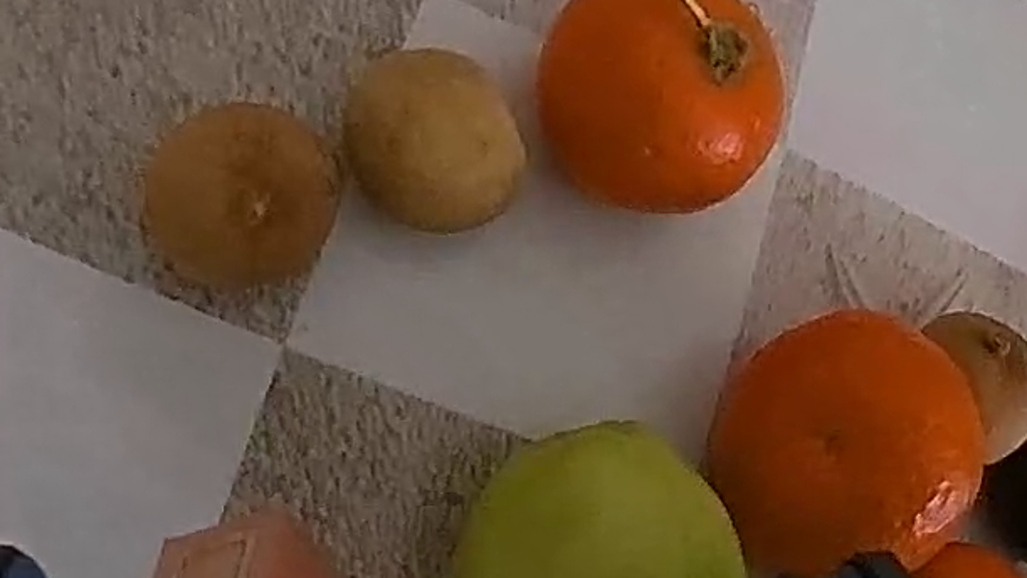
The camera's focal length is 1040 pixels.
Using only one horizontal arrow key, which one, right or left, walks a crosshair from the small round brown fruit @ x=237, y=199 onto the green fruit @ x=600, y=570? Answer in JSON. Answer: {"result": "right"}
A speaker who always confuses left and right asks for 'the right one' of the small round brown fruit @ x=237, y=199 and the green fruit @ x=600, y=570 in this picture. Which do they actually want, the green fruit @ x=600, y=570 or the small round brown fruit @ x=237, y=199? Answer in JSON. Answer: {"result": "the small round brown fruit"}
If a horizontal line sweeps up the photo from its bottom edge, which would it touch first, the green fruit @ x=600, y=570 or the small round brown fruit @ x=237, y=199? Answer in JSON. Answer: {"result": "the green fruit"}
